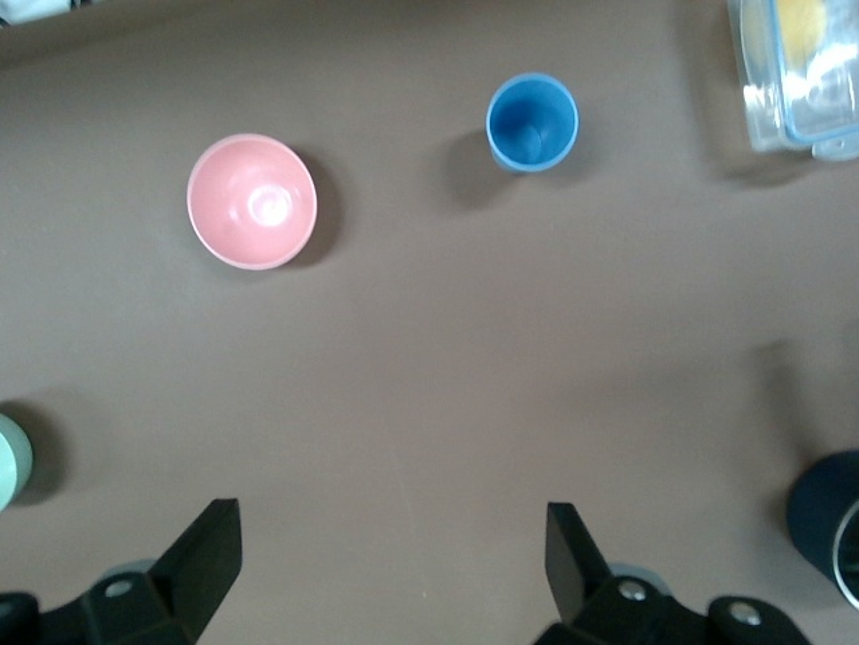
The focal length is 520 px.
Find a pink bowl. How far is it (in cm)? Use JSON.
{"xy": [251, 194], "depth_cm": 57.3}
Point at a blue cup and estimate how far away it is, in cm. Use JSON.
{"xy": [532, 114], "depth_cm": 54.6}
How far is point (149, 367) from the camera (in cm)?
61.8
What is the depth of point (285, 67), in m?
0.568
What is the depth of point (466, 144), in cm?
57.5
